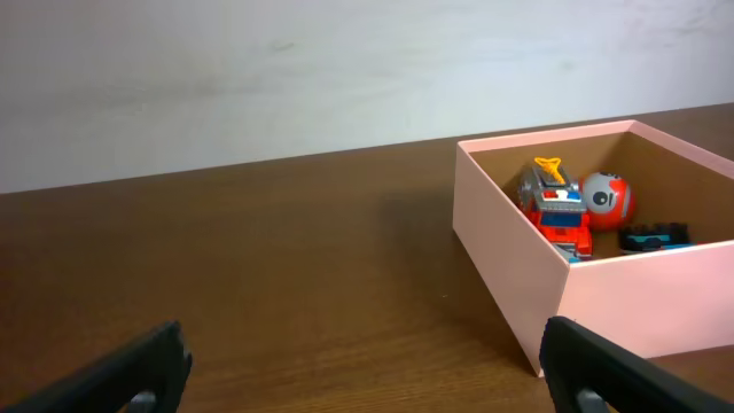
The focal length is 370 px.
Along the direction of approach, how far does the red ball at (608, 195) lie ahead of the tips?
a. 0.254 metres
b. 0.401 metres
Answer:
a
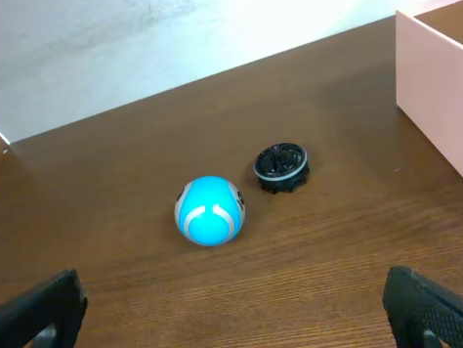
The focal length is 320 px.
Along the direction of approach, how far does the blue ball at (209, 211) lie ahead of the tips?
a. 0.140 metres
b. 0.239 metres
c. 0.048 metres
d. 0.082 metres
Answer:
a
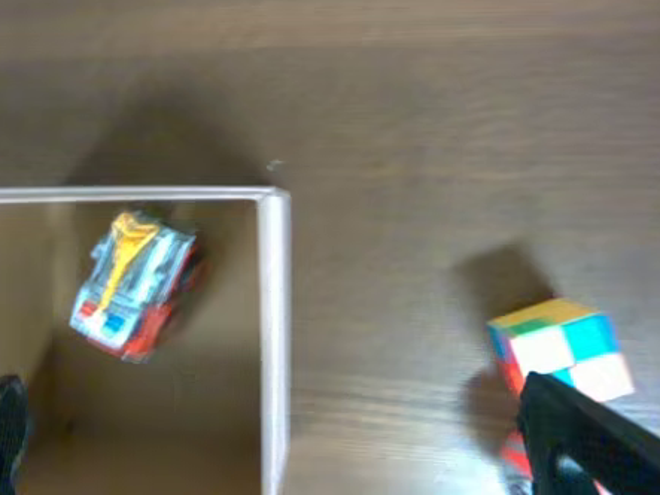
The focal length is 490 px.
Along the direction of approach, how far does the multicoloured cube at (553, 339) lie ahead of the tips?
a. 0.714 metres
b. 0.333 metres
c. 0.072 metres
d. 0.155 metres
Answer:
d
